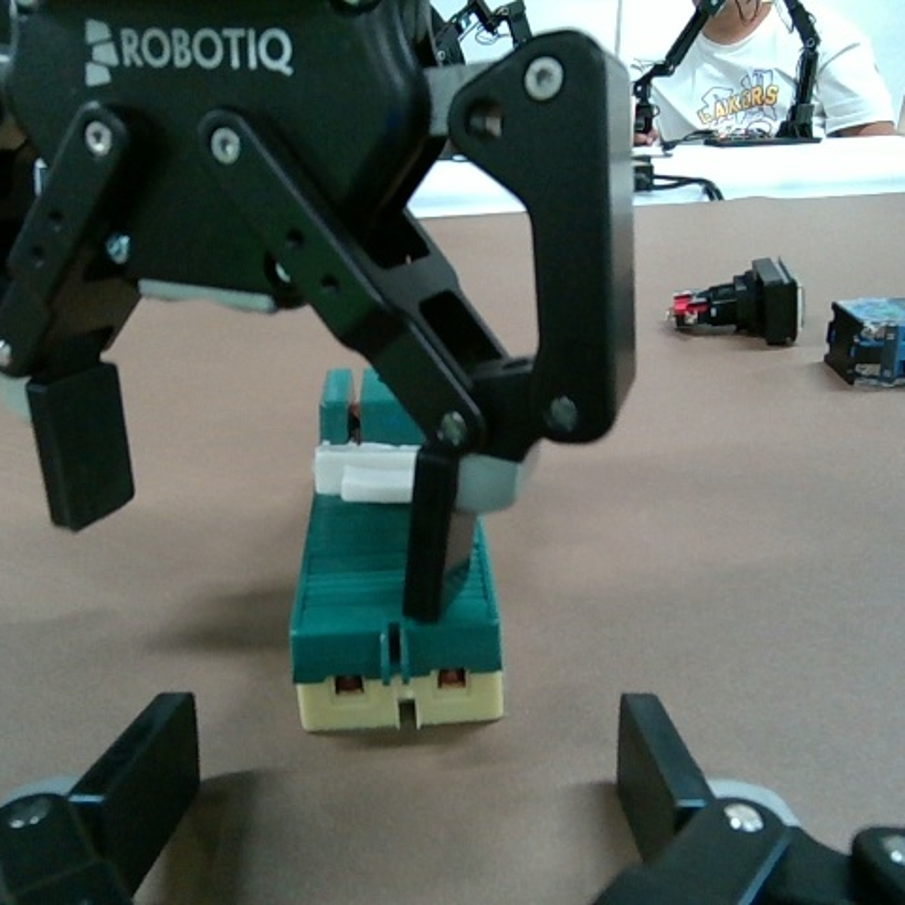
1. How much higher or lower than the tool line is the white lever located at (362, 474), as seen by the wrist camera, in millimetres?
up: 58
2. Distance the end effector must still advance to come level with the white lever located at (362, 474), in millimetres?
10
3. Sideways distance, fingertips to the white lever located at (362, 474), in millimetres?
left: 10
